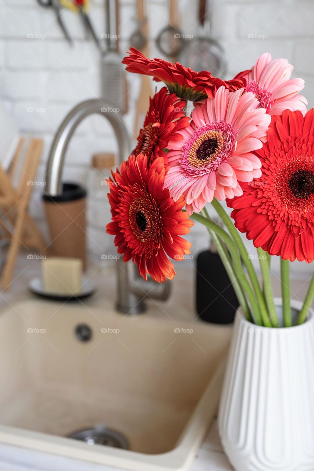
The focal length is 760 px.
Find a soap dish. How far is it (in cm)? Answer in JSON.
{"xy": [61, 297], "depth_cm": 123.4}
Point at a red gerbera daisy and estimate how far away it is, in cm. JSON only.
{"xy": [147, 218], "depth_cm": 73.9}
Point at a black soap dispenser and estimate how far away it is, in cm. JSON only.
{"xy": [214, 289], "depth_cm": 113.8}
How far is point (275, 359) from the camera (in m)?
0.84
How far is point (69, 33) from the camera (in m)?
1.36
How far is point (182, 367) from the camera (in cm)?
116.5
